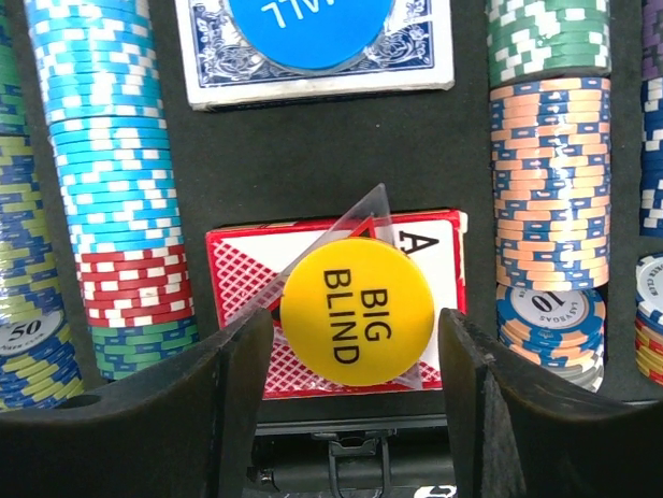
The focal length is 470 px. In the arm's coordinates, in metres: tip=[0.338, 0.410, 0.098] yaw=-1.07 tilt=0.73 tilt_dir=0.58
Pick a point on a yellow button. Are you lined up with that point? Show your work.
Yellow button: pixel (355, 298)
Spot straight below the gripper: (352, 317)
Error right in the picture ≈ 0.001 m
Error up in the picture ≈ 0.006 m
Picture right, in the arm's axes = (cos(yaw), sin(yaw)) = (cos(-1.07), sin(-1.07)) = (0.480, -0.877)
Picture up, in the arm's axes = (-sin(yaw), cos(yaw)) = (0.877, 0.480)
Move = error right × picture right + error up × picture up = 0.001 × (0.480, -0.877) + 0.006 × (0.877, 0.480) = (0.006, 0.002) m
Target = tip + move = (0.338, 0.410) + (0.006, 0.002) = (0.344, 0.412) m
Length of the move = √(0.006² + 0.002²) = 0.006 m
Lined up (within 0.02 m)? 0.006 < 0.02, so yes
